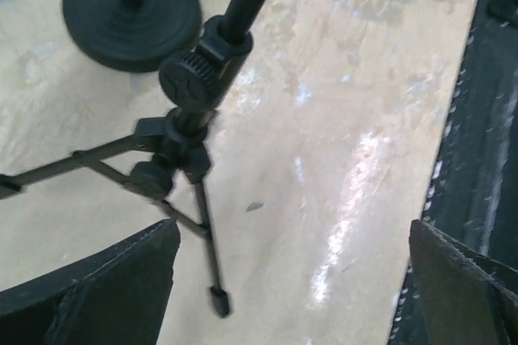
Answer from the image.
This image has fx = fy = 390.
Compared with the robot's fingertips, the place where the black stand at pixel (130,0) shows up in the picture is higher.
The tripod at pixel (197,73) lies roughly 6.6 cm from the fingertips.
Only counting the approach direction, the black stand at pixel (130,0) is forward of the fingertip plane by 22.5 cm.
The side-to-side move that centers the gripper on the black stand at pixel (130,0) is 13.9 cm to the left.
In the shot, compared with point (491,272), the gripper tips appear higher.
